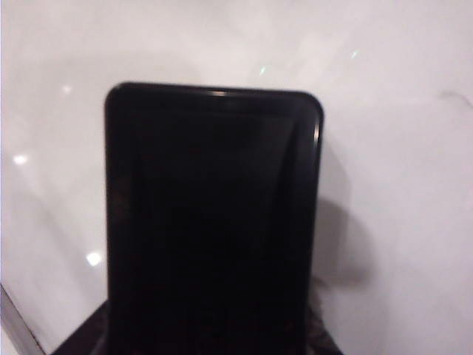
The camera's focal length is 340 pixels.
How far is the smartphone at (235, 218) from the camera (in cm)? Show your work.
Physical size ≈ 4.6 cm
Opposite edges: (107, 218), (313, 218)
Apparent size = 313 - 107 = 206 px
Depth = focal length * physical size / apparent size = 340 * 4.6 / 206 = 7.6 cm
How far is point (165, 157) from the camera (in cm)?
7.4
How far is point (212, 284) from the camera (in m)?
0.077
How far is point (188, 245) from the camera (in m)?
0.076
